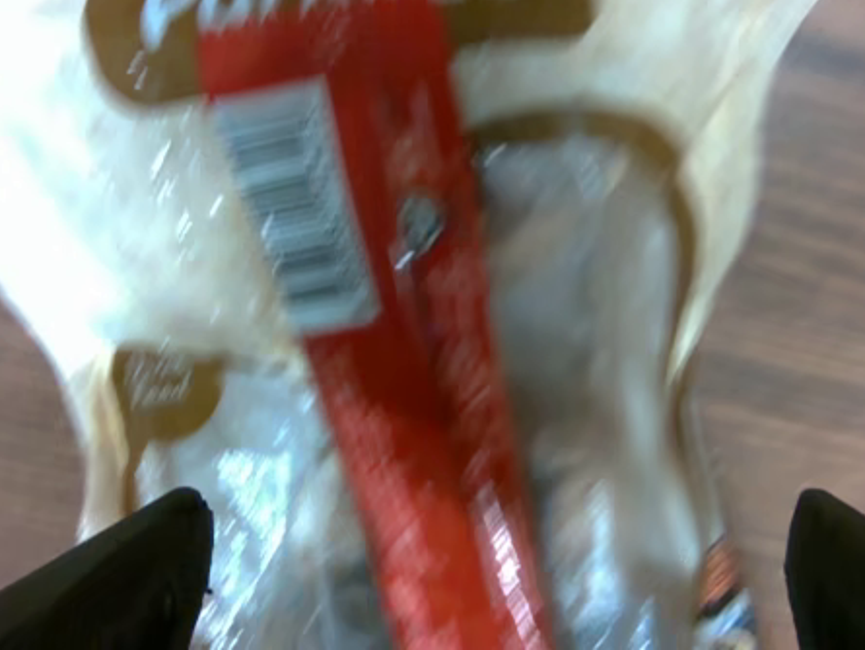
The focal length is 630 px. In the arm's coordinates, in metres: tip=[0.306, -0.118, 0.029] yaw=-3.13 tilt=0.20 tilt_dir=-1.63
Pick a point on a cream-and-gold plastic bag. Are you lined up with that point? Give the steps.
Cream-and-gold plastic bag: at (621, 43)
Going straight down, the gripper lands at: (486, 504)
Gap right in the image ≈ 0.024 m
Gap up in the image ≈ 0.073 m
Image right, in the arm's axes = (cos(yaw), sin(yaw)) = (cos(-3.13), sin(-3.13)) = (-1.000, -0.012)
Image up, in the arm's axes = (-sin(yaw), cos(yaw)) = (0.012, -1.000)
Move = gap right × image right + gap up × image up = 0.024 × (-1.000, -0.012) + 0.073 × (0.012, -1.000) = (-0.023, -0.073) m
New position = tip + move = (0.306, -0.118) + (-0.023, -0.073) = (0.283, -0.191) m
Distance to move = √((-0.023)² + (-0.073)²) = 0.077 m
Lined up (within 0.02 m)? 0.077 ≥ 0.02, so no
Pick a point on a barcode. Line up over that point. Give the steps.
Barcode: at (276, 123)
Going straight down, the gripper lands at: (486, 504)
Gap right in the image ≈ -0.028 m
Gap up in the image ≈ 0.058 m
Image right, in the arm's axes = (cos(yaw), sin(yaw)) = (cos(-3.13), sin(-3.13)) = (-1.000, -0.012)
Image up, in the arm's axes = (-sin(yaw), cos(yaw)) = (0.012, -1.000)
Move = gap right × image right + gap up × image up = -0.028 × (-1.000, -0.012) + 0.058 × (0.012, -1.000) = (0.029, -0.058) m
New position = tip + move = (0.306, -0.118) + (0.029, -0.058) = (0.335, -0.176) m
Distance to move = √(0.029² + (-0.058)²) = 0.065 m
Lined up before moving (within 0.02 m)? 0.065 ≥ 0.02, so no
